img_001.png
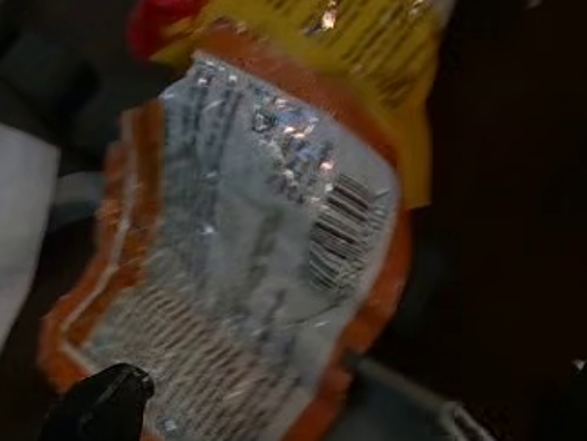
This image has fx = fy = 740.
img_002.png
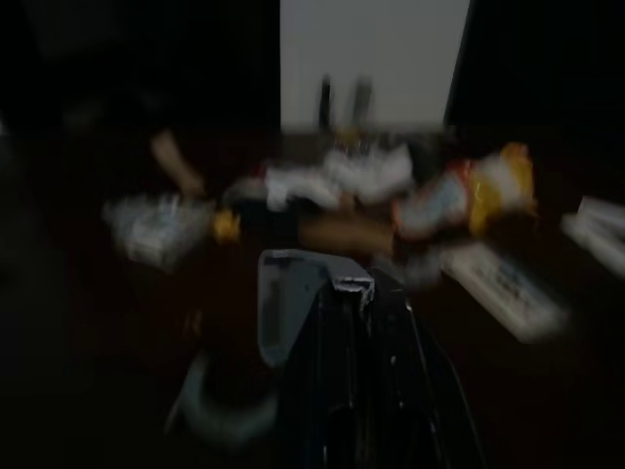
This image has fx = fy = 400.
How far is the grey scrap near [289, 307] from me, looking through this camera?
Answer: Roughly 5.3 in
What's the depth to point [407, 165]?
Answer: Roughly 19.6 in
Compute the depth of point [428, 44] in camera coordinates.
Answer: Roughly 29.2 in
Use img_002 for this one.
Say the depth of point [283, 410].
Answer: Roughly 2.7 in
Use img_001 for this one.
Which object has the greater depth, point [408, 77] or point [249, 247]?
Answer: Point [408, 77]
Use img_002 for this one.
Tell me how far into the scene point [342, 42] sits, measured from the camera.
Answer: Roughly 30.1 in
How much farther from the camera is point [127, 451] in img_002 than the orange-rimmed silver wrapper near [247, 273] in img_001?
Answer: 3.0 in
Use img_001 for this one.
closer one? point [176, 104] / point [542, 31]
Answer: Point [176, 104]
